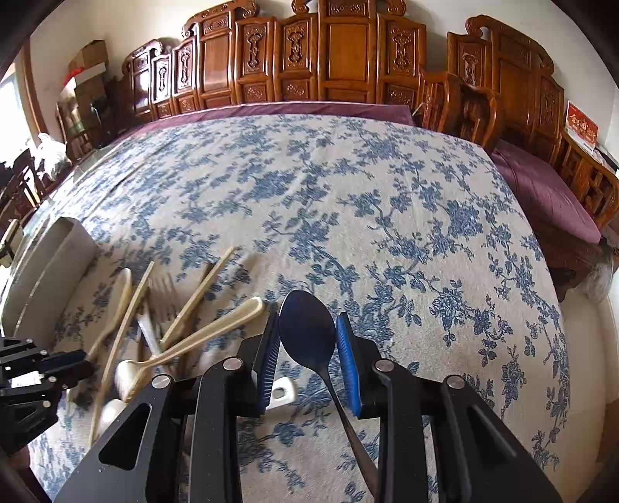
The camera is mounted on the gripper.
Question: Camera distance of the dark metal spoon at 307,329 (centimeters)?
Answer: I'd say 12.3 cm.

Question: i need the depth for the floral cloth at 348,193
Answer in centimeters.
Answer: Around 25.5 cm.

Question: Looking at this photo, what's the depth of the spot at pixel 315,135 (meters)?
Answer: That's 0.366 m.

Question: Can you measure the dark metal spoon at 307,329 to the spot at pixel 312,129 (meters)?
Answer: That's roughly 0.380 m.

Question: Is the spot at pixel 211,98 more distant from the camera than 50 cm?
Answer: Yes.

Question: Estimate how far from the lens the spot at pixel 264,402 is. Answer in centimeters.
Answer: I'd estimate 7.0 cm.

